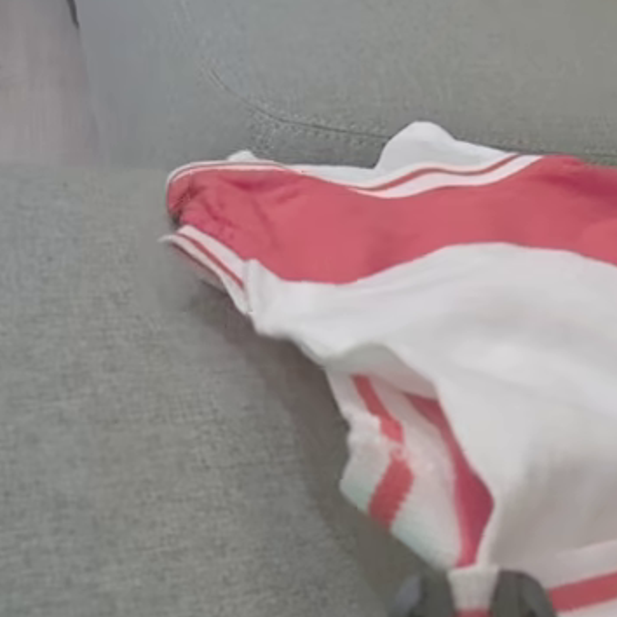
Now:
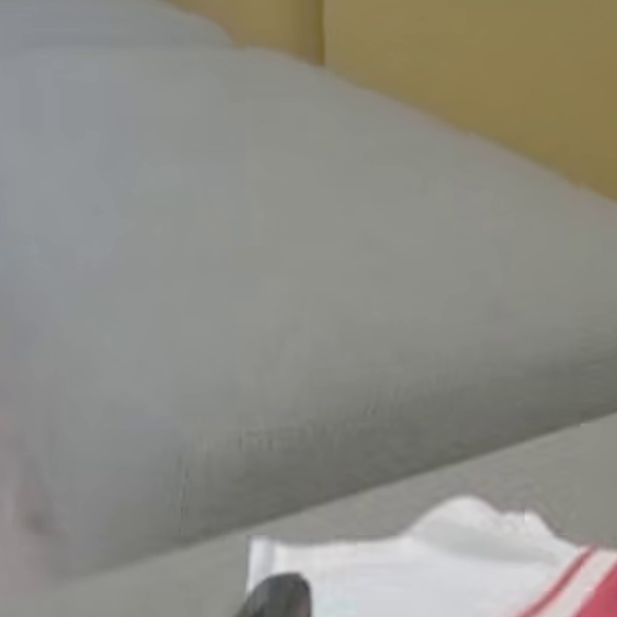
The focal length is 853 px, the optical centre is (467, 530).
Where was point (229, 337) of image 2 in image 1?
[329, 38]
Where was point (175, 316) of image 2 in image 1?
[280, 13]
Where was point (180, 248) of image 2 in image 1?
out of view
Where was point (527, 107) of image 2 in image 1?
out of view
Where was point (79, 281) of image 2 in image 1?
out of view
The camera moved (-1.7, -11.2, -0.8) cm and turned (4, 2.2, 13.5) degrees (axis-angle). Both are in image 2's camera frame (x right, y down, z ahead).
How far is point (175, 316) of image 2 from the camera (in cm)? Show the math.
Match in image 1: (280, 13)
Lens distortion: too large to triangulate
Estimated depth ≈ 55.7 cm
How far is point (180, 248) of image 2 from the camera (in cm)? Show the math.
Match in image 1: out of view, so can't triangulate
Estimated depth ≈ 62.7 cm
